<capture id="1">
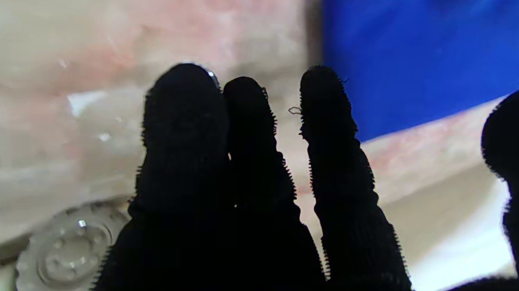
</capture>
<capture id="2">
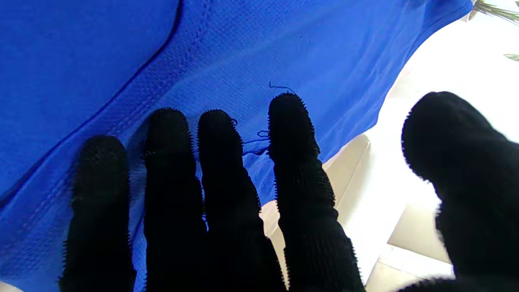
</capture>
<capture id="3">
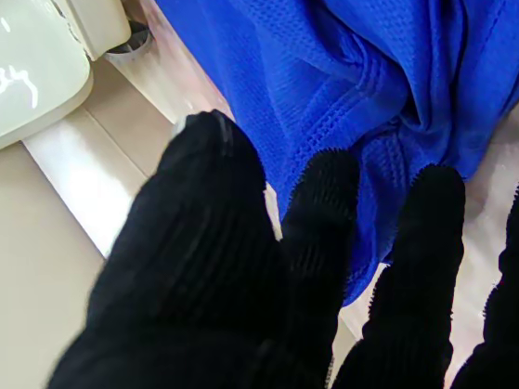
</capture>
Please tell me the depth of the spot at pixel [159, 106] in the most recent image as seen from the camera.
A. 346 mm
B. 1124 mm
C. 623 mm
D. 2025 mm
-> C.
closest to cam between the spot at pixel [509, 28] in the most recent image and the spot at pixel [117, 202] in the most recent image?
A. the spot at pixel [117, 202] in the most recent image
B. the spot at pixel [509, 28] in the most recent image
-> B.
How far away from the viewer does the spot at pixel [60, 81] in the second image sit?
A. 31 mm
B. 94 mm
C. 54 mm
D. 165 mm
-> B.
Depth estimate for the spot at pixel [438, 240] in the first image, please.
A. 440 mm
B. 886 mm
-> A.
